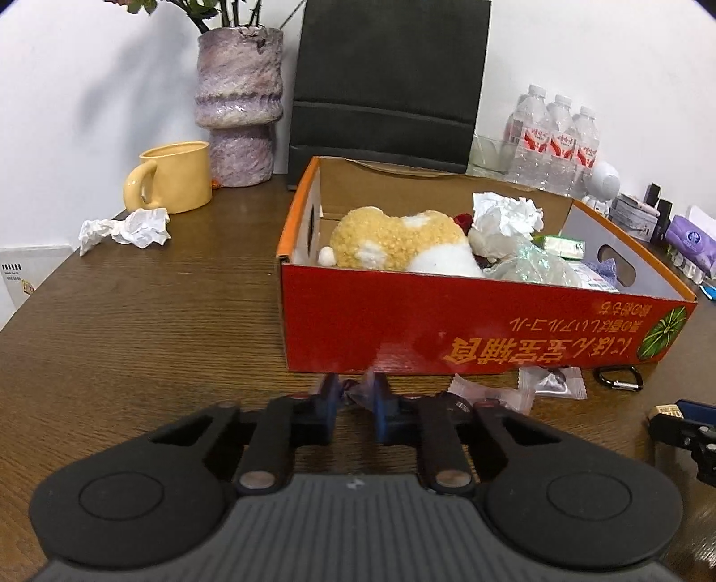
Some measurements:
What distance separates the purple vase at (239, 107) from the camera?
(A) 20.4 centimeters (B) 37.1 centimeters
(B)
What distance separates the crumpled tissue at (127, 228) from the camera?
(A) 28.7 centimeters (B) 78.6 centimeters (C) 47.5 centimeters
(A)
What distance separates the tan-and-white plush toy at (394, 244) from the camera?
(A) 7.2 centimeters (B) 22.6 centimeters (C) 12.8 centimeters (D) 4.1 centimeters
(B)
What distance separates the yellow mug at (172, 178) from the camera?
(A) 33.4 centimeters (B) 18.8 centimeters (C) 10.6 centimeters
(A)
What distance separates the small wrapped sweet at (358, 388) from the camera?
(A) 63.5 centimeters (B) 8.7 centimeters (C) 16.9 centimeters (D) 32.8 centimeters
(C)
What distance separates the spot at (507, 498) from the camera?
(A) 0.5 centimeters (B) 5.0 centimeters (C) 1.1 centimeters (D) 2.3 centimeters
(B)
